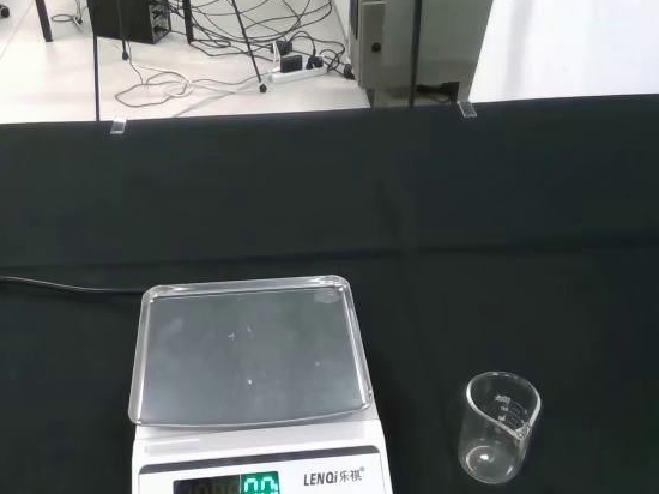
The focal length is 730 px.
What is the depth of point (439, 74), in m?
2.213
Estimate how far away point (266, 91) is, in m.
2.569
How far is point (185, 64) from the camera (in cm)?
273.9
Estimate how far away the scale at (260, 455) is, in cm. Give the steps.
Real span ≈ 18.2 cm
Opposite edges: (136, 430), (376, 416)
Apparent span = √((376 - 136)² + (430 - 416)²) = 240 px
Depth = focal length × real span / apparent span = 730 × 18.2 / 240 = 55.4 cm
